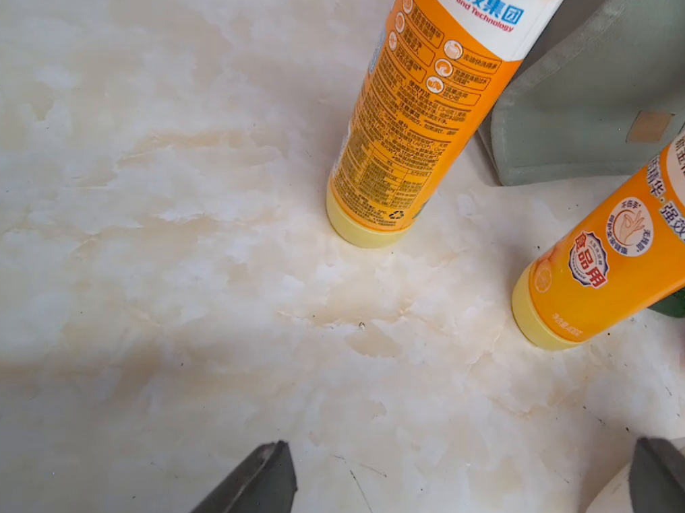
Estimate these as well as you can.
Where along the depth axis is the surface at 617,260, counting from the camera (centimetres)? Answer in JSON.
=> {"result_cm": 18.4}
Where along the depth axis is the surface at 391,362, counting from the camera (centimetres)? Answer in JSON.
=> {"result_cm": 23.8}
Where along the depth axis is the surface at 265,250, counting from the camera (centimetres)? Answer in JSON.
=> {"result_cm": 25.0}
Where along the depth axis is the surface at 313,386, counting from the camera (centimetres)? Answer in JSON.
=> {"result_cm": 22.7}
Where along the depth axis is the surface at 326,149, counting from the camera (centimetres)? Answer in JSON.
=> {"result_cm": 28.8}
Where along the depth axis is the surface at 10,250, counting from the camera (centimetres)? Answer in JSON.
=> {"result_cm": 22.7}
How far does the surface at 276,337 sit from the surface at 265,250 (centimetres)? Answer in JSON.
=> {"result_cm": 4.4}
